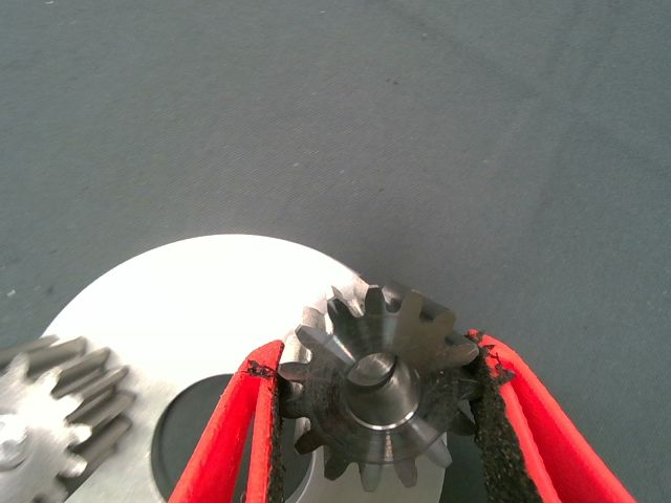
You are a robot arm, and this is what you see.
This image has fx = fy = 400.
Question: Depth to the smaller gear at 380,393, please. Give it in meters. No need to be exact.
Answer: 0.08 m, roughly.

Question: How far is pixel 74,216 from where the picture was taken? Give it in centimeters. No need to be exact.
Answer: Roughly 13 cm from the viewpoint.

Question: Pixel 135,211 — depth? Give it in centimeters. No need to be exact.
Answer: About 13 cm from the camera.

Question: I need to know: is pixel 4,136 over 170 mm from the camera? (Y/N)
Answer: N

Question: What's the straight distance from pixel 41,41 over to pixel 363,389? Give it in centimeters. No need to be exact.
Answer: roughly 15 cm

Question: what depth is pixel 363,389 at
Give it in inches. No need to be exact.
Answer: I'd estimate 3 in.

